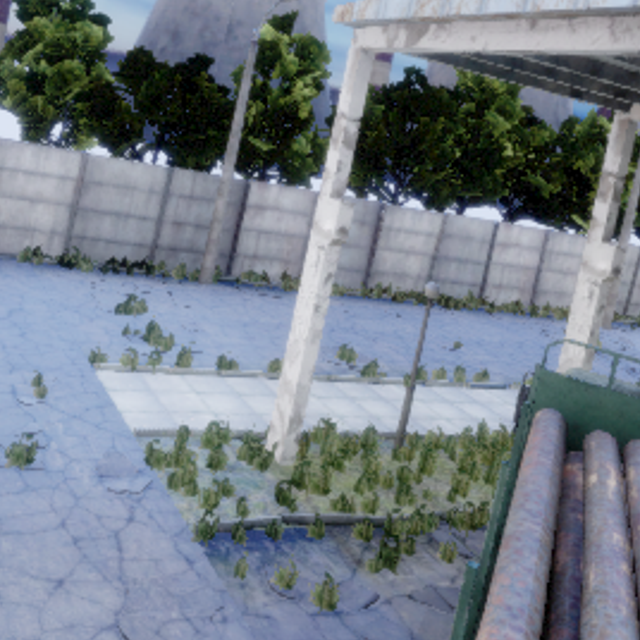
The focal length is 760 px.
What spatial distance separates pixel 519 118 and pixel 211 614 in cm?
3045

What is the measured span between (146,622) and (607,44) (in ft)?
28.2

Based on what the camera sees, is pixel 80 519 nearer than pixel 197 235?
Yes

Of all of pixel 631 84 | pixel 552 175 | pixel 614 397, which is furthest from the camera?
pixel 552 175

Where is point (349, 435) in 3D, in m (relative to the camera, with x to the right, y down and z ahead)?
(0.51, 2.16, 16.64)

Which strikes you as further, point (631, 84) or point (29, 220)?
point (29, 220)

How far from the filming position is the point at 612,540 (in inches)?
240

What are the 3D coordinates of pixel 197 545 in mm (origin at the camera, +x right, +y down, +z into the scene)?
(-1788, 3007, 11554)

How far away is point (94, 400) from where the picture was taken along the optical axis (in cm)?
1523

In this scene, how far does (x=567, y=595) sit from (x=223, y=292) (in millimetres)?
21037

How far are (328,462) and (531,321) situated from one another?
20984mm

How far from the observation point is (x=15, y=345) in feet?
55.4

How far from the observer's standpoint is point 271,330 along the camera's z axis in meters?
23.0

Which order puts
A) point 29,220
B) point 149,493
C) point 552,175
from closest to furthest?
point 149,493 < point 29,220 < point 552,175

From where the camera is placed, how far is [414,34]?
38.7 feet

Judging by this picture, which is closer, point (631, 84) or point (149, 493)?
point (149, 493)

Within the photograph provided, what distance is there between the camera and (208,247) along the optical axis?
86.3ft

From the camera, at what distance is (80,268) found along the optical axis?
80.4 ft

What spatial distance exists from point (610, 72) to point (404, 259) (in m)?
18.7

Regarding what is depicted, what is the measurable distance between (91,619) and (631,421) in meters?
6.33

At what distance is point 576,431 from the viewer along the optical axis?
8.78m

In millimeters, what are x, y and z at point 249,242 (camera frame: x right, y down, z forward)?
(-2650, -2966, 28150)

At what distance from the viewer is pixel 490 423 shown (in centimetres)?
1986
